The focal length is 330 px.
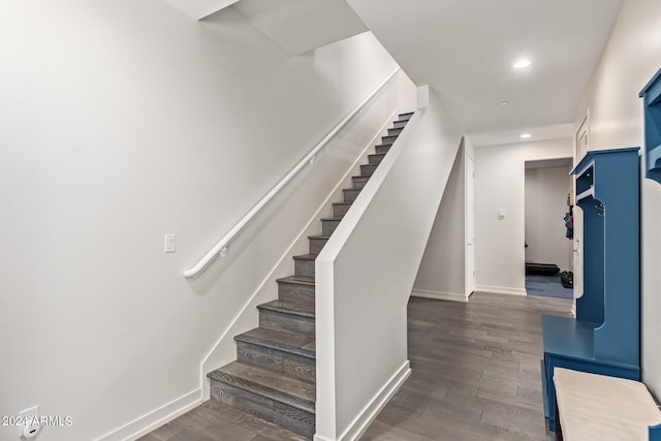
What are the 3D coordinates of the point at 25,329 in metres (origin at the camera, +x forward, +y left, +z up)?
(1.49, 1.37, -0.49)

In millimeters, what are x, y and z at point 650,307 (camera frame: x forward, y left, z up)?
(1430, -1378, -374)

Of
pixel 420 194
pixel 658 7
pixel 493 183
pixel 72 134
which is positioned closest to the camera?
pixel 658 7

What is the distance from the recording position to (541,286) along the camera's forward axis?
6.30m

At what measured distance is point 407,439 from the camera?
1877 mm

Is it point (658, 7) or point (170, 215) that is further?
point (170, 215)

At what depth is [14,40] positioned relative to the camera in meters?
1.46

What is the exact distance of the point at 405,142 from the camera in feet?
8.79

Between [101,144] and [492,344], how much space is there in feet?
11.9

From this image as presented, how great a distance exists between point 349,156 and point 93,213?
277 centimetres

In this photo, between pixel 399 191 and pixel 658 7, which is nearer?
pixel 658 7

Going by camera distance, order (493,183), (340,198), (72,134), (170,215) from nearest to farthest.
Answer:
(72,134)
(170,215)
(340,198)
(493,183)

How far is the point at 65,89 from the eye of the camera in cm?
162

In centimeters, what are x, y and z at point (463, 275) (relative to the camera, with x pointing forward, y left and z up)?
(511, -204, -84)

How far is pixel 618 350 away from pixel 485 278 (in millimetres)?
4486

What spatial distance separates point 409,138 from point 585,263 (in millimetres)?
1497

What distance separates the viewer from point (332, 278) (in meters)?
1.70

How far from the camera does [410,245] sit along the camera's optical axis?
283 centimetres

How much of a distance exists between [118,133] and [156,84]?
0.41m

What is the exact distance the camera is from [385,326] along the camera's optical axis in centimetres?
230

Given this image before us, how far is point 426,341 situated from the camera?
11.3 ft

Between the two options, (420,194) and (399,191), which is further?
(420,194)

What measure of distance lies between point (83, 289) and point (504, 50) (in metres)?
3.12
